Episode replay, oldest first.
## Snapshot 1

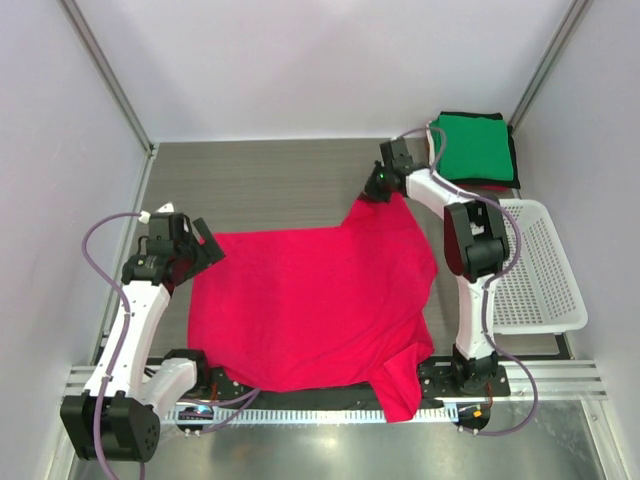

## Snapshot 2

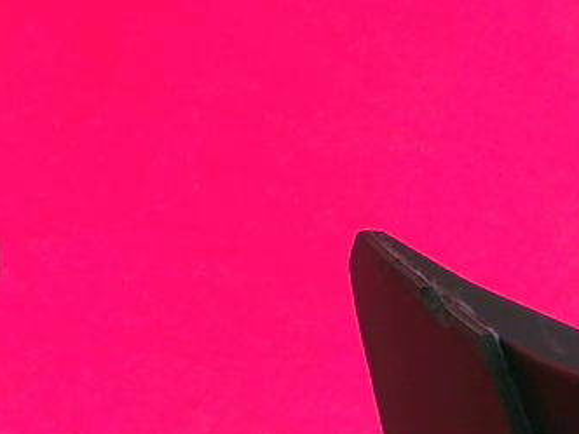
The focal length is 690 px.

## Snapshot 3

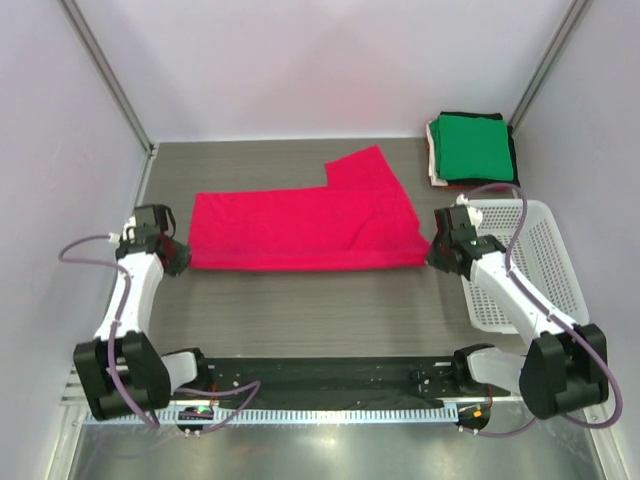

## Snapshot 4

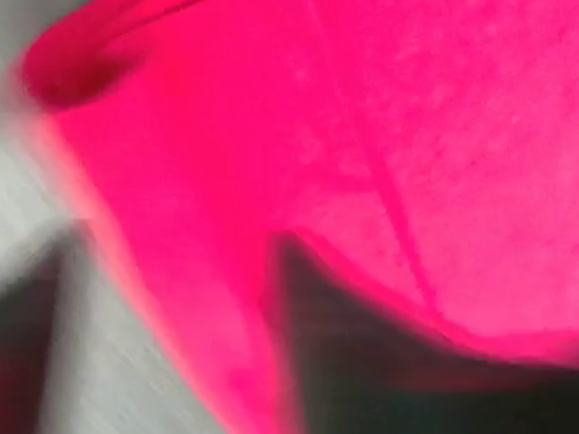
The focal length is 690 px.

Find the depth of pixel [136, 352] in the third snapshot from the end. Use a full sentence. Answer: The camera is 0.302 m from pixel [136, 352] in the third snapshot from the end.
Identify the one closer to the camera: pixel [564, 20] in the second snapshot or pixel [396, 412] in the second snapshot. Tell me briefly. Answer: Going with pixel [396, 412] in the second snapshot.
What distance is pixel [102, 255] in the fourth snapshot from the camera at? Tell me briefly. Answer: It's roughly 0.236 m from the lens.
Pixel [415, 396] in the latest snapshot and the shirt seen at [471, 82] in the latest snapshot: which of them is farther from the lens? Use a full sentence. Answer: The more distant is the shirt seen at [471, 82] in the latest snapshot.
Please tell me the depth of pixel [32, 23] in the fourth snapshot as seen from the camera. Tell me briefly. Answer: I'd say 0.184 m.
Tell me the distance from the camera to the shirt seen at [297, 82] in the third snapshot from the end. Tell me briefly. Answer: I'd estimate 0.294 m.
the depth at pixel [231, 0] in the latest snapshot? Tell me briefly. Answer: 0.202 m or so.
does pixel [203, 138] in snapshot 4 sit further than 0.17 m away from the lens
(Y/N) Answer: Y.
